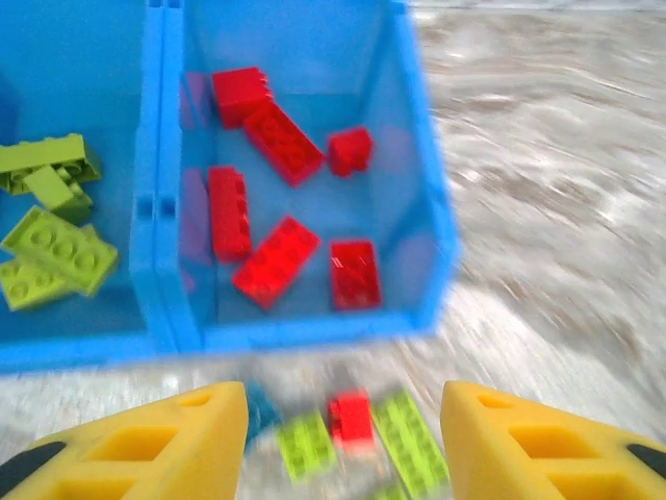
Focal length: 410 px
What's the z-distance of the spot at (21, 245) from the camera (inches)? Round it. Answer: 10 in
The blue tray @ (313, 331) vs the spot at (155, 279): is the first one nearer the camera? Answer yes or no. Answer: No
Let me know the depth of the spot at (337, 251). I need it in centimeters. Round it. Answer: 30 cm
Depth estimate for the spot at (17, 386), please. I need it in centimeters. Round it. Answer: 27 cm
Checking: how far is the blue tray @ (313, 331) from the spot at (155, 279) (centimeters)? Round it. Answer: 10 cm
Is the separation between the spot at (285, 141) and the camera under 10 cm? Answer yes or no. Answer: No
